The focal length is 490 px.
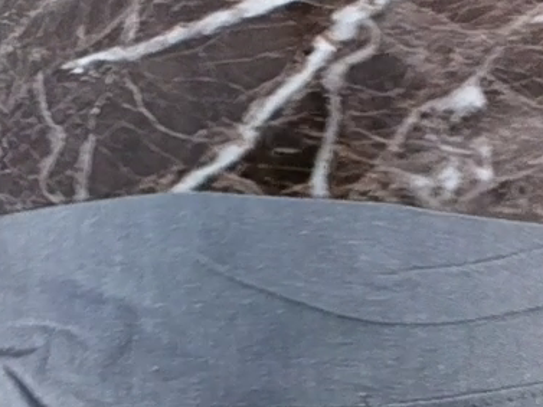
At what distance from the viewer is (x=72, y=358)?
0.329 ft

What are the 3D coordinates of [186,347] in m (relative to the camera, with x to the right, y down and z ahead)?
(-0.018, 0.029, 0.097)

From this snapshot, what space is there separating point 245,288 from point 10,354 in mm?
61

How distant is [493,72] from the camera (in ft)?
0.34

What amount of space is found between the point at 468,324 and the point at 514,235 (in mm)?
22

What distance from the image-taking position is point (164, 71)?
0.381ft

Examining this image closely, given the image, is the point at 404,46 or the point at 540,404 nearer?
the point at 540,404

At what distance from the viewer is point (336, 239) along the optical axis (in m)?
0.10

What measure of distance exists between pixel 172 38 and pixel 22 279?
0.07 meters

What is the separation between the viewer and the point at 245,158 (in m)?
0.11

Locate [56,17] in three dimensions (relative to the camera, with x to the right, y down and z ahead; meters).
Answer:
(-0.061, -0.054, 0.126)

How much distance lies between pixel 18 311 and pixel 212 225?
0.05 m

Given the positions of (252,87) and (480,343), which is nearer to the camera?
(480,343)

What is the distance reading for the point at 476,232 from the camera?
0.316 ft

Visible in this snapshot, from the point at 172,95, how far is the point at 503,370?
95 millimetres

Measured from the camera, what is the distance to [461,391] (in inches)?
3.39

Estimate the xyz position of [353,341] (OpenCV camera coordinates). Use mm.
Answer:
(16, 27, 93)

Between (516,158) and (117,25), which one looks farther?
(117,25)

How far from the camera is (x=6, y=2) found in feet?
0.43

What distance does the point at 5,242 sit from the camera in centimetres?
11.3

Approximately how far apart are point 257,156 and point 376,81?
3.2 cm
